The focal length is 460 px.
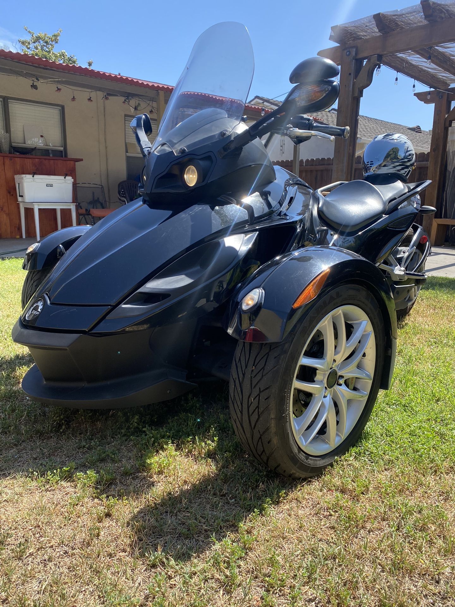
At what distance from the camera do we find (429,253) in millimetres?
4141

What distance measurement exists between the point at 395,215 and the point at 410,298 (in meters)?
0.92

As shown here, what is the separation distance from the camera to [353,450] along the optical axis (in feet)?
6.70

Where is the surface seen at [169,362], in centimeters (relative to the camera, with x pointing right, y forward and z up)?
(-25, 194, -25)

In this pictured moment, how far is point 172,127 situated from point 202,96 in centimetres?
23

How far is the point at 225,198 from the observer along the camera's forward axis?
2.14m

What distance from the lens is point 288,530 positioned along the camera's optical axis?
157 cm

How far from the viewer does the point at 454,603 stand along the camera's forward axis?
131 centimetres

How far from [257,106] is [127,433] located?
10378mm

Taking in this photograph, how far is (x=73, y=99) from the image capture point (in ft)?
36.3

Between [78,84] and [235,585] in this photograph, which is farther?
[78,84]

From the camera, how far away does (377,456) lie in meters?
2.01

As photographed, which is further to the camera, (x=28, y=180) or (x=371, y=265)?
(x=28, y=180)

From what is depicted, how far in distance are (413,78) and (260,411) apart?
33.0 feet

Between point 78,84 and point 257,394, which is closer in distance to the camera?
point 257,394

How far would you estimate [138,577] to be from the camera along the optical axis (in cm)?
137

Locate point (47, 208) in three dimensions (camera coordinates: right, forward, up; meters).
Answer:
(-3.89, 9.98, 2.05)

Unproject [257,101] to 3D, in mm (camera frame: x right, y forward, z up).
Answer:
(1295, 19797, 8684)

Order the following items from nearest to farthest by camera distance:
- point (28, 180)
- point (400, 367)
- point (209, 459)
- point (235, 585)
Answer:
point (235, 585)
point (209, 459)
point (400, 367)
point (28, 180)

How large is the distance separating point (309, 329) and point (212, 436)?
0.75 meters

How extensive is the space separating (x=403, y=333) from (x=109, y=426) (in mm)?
2535

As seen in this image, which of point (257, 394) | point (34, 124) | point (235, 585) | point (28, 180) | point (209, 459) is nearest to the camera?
point (235, 585)

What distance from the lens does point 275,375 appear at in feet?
5.39
